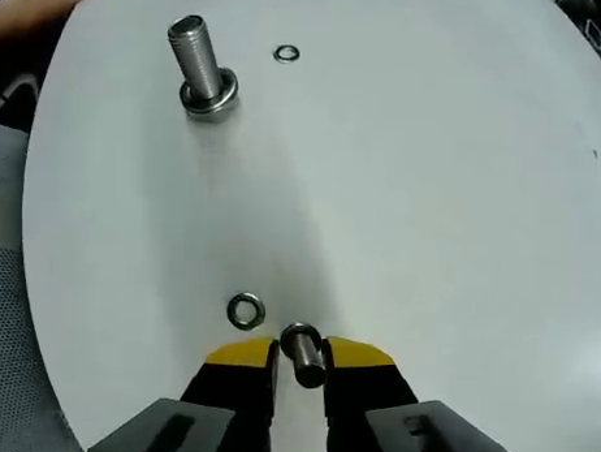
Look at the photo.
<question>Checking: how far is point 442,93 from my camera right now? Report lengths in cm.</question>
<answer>Roughly 17.2 cm from the viewpoint.</answer>
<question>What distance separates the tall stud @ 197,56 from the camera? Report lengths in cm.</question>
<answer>Approximately 10.8 cm.</answer>
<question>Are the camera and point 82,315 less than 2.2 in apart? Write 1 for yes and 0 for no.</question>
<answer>0</answer>
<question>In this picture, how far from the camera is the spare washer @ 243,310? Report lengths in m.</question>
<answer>About 0.134 m from the camera.</answer>
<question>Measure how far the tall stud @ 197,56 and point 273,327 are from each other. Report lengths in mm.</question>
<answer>roughly 141 mm</answer>
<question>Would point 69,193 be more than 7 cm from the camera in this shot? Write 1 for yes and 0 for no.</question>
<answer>1</answer>
